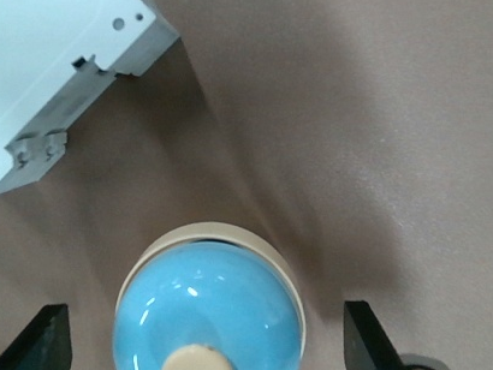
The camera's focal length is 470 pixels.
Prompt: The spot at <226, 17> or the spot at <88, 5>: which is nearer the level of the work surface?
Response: spot at <226, 17>

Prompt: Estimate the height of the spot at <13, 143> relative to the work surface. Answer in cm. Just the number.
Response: 3.2

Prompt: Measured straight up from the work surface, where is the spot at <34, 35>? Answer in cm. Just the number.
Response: 3.5

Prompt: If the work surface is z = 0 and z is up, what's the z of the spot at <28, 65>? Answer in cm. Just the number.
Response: 3.5

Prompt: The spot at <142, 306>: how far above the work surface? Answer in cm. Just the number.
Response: 2.8

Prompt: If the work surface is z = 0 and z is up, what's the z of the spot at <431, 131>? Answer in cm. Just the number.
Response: 0.0

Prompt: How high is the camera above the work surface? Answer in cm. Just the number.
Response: 15.6

